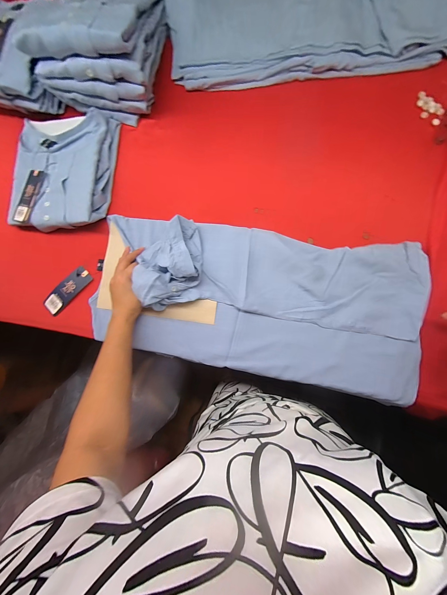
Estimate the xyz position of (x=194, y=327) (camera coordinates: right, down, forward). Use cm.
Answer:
(-5.9, 6.0, 43.3)

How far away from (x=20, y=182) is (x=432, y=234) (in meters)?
0.849

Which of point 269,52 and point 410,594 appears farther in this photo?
point 269,52

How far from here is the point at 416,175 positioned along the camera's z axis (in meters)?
0.412

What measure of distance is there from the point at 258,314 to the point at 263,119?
1.399 ft

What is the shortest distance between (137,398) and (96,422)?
676 millimetres

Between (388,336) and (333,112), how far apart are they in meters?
0.466

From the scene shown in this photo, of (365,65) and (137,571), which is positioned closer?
(137,571)

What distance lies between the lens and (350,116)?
446mm

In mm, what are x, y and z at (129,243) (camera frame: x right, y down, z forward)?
(-200, -116, 460)

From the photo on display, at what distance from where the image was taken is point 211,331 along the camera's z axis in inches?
16.75

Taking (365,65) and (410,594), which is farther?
(365,65)

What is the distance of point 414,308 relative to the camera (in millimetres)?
360

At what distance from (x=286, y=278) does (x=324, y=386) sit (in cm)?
20.8

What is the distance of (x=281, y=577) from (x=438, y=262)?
0.483 metres

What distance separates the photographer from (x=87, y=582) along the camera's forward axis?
0.453ft

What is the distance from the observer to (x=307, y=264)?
1.302ft

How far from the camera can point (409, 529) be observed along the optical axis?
0.524 ft

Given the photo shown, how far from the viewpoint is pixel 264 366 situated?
406 millimetres

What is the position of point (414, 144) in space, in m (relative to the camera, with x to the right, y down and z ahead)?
(0.372, -0.298, 0.419)

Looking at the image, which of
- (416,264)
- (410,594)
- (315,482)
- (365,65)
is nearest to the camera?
(410,594)

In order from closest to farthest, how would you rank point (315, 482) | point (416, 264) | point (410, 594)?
point (410, 594)
point (315, 482)
point (416, 264)

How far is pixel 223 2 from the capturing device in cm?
46.0
